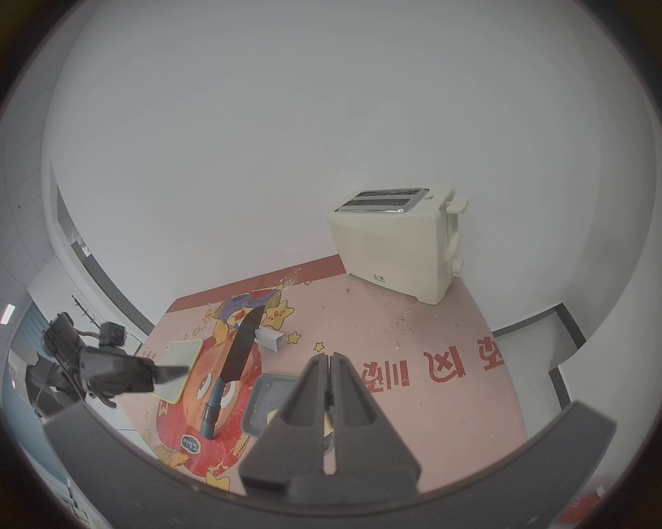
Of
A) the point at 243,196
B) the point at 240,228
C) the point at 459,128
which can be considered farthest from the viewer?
the point at 240,228

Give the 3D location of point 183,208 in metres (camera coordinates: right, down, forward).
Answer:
(-0.477, -0.185, 0.466)

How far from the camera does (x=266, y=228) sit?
48.6 centimetres

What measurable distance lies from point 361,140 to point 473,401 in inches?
18.93

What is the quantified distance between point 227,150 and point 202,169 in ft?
0.33

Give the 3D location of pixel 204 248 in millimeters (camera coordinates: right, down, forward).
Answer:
(-448, -61, 555)

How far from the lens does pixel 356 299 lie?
0.36 m

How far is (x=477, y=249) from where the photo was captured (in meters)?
0.43

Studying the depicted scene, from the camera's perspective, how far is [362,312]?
32.8 cm

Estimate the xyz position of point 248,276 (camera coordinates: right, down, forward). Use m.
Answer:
(-0.296, 0.042, 0.610)

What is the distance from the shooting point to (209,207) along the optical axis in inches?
18.08

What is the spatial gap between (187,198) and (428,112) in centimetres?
68.1

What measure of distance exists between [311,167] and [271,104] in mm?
171

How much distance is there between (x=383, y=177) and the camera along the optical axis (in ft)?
1.22

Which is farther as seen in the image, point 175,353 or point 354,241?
point 175,353

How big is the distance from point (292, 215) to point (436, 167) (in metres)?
0.37

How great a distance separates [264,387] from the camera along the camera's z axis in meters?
0.26

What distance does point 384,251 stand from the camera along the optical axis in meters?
0.28

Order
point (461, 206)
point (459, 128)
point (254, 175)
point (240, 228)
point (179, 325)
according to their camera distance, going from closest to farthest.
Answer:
point (461, 206) → point (459, 128) → point (254, 175) → point (240, 228) → point (179, 325)

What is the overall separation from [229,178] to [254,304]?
35.0 cm

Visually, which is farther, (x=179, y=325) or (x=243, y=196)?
(x=179, y=325)

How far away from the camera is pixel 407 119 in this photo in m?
0.29

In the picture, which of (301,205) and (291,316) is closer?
(291,316)
